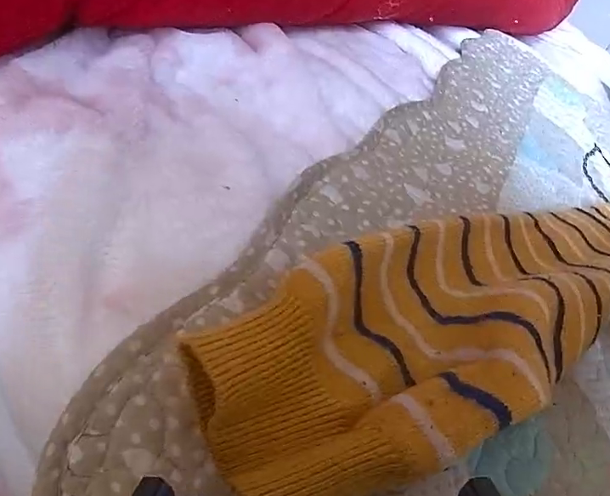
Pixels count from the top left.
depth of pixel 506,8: 62.5 cm
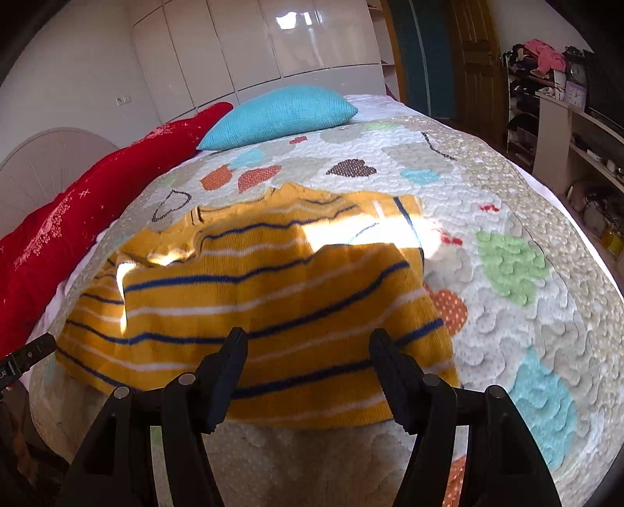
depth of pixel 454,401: 5.8 cm
